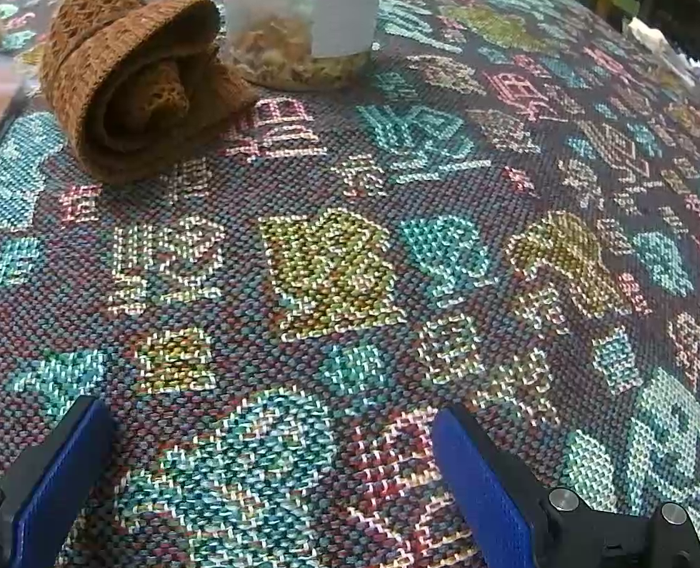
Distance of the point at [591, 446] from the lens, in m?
0.124 meters
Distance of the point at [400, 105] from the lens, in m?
0.223 meters
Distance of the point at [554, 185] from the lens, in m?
0.206 meters
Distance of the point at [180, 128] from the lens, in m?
0.176 meters
